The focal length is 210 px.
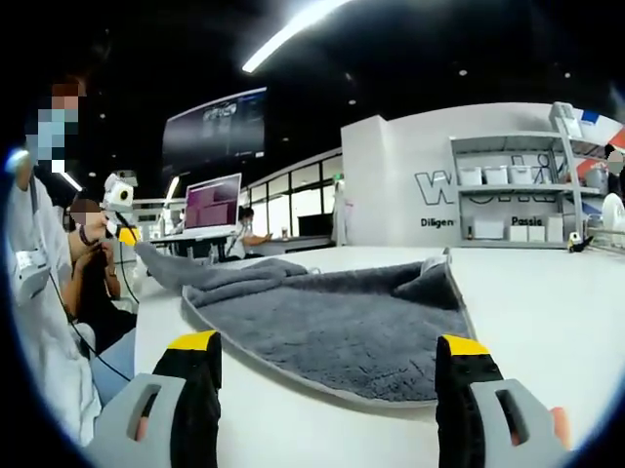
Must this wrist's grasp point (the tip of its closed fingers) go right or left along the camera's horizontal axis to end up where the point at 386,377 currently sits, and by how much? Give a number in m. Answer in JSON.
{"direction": "right", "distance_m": 0.033}

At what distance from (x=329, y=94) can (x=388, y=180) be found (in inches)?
60.17

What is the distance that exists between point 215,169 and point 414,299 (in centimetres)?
92.5

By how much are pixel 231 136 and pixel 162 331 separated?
80.7cm

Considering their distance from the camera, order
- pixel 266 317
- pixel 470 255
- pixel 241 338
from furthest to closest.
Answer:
pixel 470 255 → pixel 266 317 → pixel 241 338

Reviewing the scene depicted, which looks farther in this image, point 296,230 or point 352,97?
point 296,230

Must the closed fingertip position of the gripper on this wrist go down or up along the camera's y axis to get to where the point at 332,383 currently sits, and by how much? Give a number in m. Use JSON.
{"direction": "down", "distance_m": 0.045}

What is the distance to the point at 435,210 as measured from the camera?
2.475 m

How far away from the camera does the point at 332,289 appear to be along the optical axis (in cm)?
34.8

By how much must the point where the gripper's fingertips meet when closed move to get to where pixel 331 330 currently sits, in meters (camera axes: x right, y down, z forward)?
(-0.004, 0.038, 0.082)

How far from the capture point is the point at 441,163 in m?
2.321

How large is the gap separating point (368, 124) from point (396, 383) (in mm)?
3291

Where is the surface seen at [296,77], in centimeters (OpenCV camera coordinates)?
(-36.3, -213.6, 199.3)

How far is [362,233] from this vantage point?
117.52 inches

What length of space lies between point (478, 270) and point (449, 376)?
1.625 ft

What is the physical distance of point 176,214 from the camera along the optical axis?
16.783 feet

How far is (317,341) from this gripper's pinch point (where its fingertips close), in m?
0.074

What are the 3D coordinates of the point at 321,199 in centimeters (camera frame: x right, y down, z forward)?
(-6.2, -95.4, 435.9)

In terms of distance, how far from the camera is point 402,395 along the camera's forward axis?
100mm

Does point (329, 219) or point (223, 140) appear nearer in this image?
point (223, 140)

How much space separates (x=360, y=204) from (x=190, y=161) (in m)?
2.502

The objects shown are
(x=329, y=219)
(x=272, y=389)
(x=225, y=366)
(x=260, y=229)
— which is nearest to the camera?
(x=272, y=389)

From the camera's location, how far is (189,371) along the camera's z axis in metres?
0.058

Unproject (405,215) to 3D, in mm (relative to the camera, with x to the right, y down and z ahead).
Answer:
(1151, -398, 2767)

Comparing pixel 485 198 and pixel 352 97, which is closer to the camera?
pixel 485 198

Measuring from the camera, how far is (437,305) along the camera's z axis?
237mm

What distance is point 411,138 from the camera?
2554 mm
